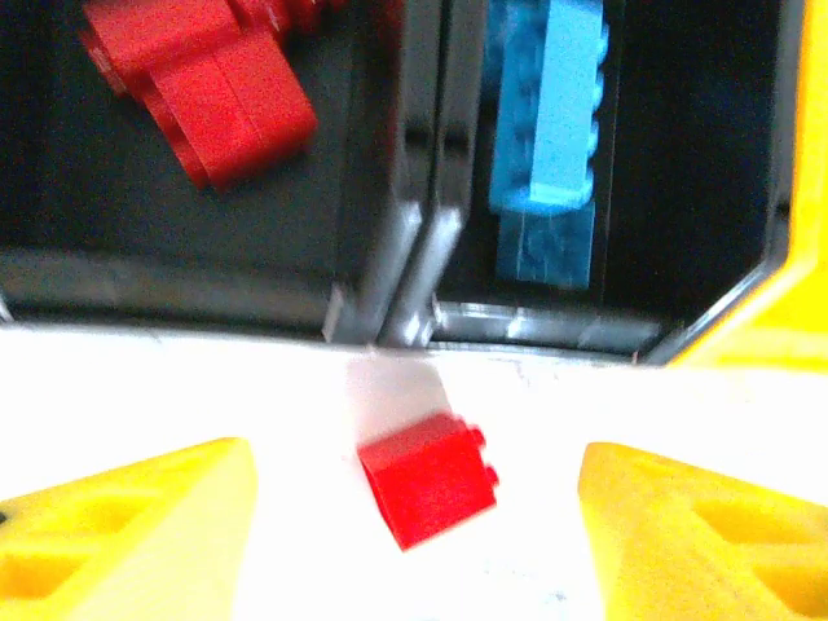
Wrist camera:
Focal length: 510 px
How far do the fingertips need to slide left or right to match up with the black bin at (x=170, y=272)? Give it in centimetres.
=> Estimate: 6.9 cm to the left.
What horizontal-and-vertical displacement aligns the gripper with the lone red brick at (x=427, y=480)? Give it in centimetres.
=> Shift it 0.3 cm to the right and 6.6 cm down.
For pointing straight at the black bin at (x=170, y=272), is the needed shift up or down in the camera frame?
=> Nudge it up.
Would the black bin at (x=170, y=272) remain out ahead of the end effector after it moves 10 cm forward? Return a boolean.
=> False
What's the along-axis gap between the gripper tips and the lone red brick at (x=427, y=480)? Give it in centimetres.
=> About 5.5 cm.
